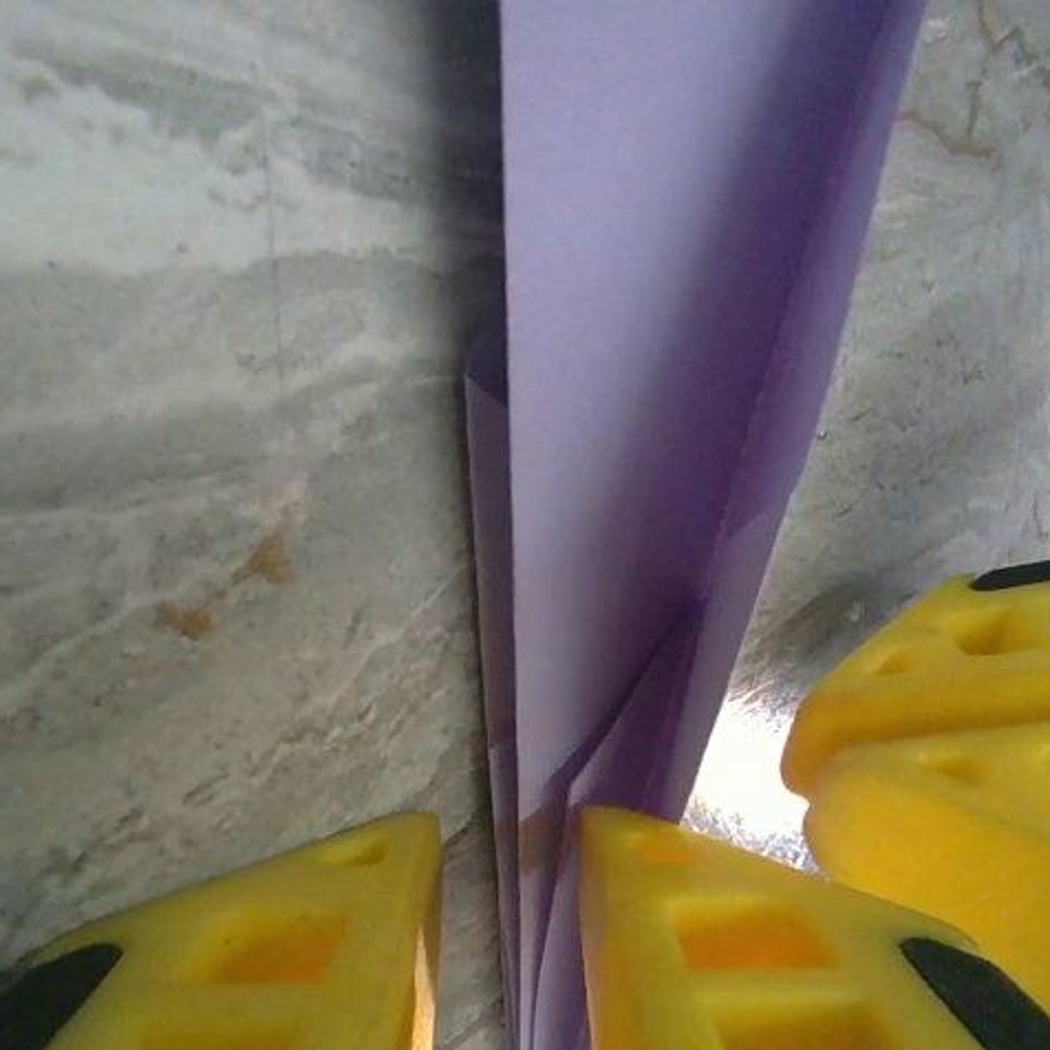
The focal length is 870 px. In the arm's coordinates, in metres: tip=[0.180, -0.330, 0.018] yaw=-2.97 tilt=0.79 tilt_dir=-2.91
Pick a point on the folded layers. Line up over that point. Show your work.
Folded layers: pixel (658, 331)
Going straight down, the gripper lands at: (472, 833)
Error right in the image ≈ 0.026 m
Error up in the image ≈ 0.052 m
Image right, in the arm's axes = (cos(yaw), sin(yaw)) = (cos(-2.97), sin(-2.97)) = (-0.985, -0.171)
Image up, in the arm's axes = (-sin(yaw), cos(yaw)) = (0.171, -0.985)
Move = error right · image right + error up · image up = 0.026 · (-0.985, -0.171) + 0.052 · (0.171, -0.985) = (-0.017, -0.056) m
Goal = tip + move = (0.180, -0.330) + (-0.017, -0.056) = (0.163, -0.386) m
Length of the move = √((-0.017)² + (-0.056)²) = 0.059 m
Lined up before moving (within 0.02 m)? 0.059 ≥ 0.02, so no
